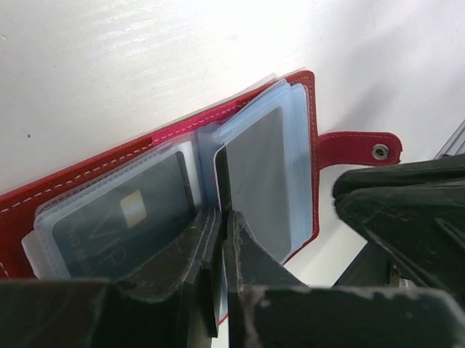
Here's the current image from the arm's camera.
If the grey credit card at <257, 180> were stacked directly on top of the dark credit card at <118, 222>, which way would the grey credit card at <257, 180> have to shift sideways in the image: left or right? -> Left.
Which is nearer the right edge of the frame, the grey credit card at <257, 180> or the dark credit card at <118, 222>? -> The grey credit card.
